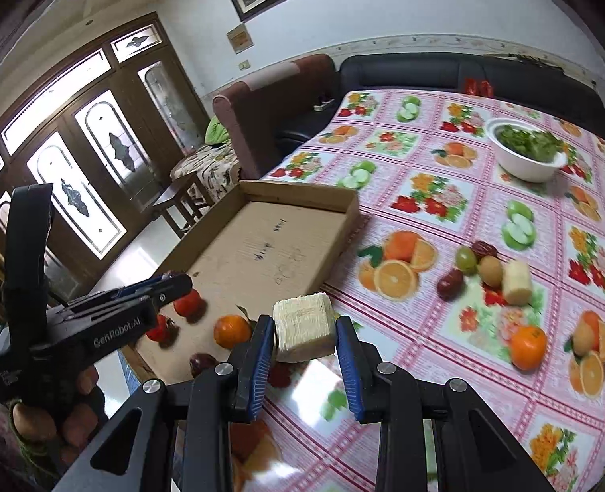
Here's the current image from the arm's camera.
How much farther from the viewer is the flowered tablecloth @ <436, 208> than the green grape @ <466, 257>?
2.9 inches.
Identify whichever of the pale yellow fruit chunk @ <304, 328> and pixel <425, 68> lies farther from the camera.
Pixel <425, 68> is more distant.
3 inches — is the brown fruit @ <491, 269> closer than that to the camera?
No.
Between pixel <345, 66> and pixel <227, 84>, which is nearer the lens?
Pixel <345, 66>, by the look of it.
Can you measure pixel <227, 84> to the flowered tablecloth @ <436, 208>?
Just about 118.4 inches.
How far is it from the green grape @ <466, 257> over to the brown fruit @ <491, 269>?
1.1 inches or so.
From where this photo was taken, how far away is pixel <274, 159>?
It's 58.3 inches away.
